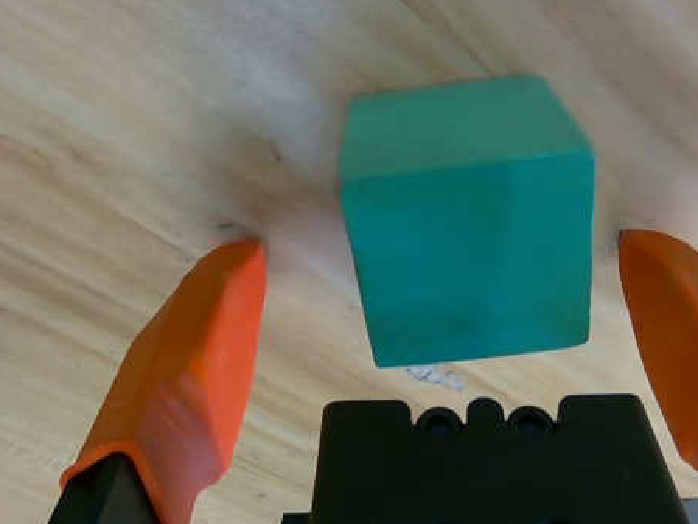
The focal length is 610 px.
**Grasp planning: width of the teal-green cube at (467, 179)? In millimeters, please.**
roughly 39 millimeters

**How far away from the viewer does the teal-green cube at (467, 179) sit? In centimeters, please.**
roughly 9.6 centimeters

